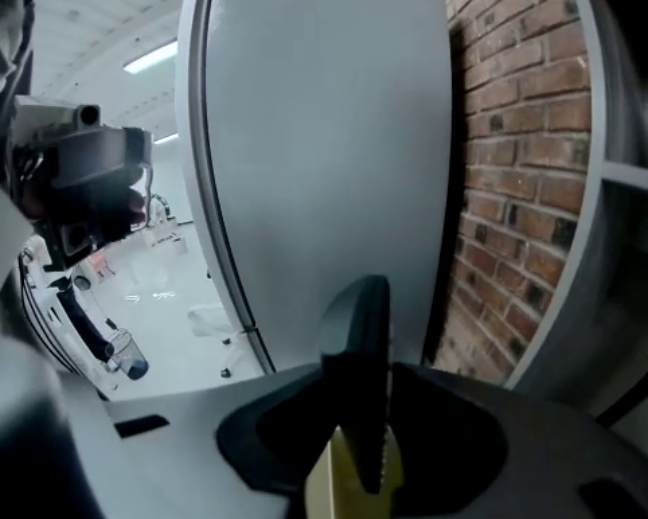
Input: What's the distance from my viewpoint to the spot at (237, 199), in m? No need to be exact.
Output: 0.40
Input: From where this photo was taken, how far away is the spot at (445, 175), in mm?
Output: 373
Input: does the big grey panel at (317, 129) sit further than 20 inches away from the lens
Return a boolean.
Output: false
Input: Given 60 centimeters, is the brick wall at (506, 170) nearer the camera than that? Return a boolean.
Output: true
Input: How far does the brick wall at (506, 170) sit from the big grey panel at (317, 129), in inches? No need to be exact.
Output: 14
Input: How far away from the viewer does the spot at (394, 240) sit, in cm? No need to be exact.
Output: 44
